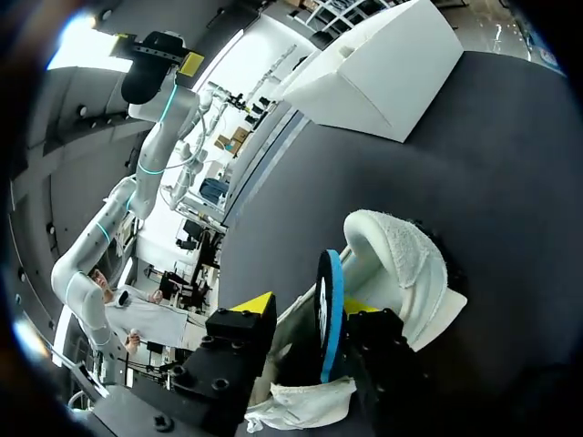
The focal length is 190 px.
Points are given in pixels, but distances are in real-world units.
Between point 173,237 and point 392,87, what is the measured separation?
5.641m

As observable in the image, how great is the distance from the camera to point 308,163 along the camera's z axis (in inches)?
18.12

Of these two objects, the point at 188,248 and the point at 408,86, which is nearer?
the point at 408,86

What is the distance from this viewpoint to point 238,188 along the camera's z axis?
44.67 inches

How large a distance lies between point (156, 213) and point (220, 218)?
140.83 inches

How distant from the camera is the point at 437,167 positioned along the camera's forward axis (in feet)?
0.580

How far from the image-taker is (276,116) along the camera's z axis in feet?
4.469

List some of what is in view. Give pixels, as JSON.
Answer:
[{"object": "insole", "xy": [329, 314]}]

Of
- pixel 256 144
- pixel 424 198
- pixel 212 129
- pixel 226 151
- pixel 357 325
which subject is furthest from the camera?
pixel 226 151

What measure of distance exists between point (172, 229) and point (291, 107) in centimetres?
484.8

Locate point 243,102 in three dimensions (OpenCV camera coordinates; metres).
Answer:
(-0.493, -0.974, 1.251)

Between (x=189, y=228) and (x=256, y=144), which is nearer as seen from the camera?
(x=256, y=144)

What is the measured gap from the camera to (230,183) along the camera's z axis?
5.320ft

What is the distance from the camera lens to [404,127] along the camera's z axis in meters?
0.218

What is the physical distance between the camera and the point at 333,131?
42.3 centimetres

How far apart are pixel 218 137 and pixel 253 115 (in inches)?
37.63

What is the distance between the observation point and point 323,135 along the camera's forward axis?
46.1 centimetres

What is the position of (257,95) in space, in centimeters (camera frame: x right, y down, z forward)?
(-95.2, -256.2, 309.1)
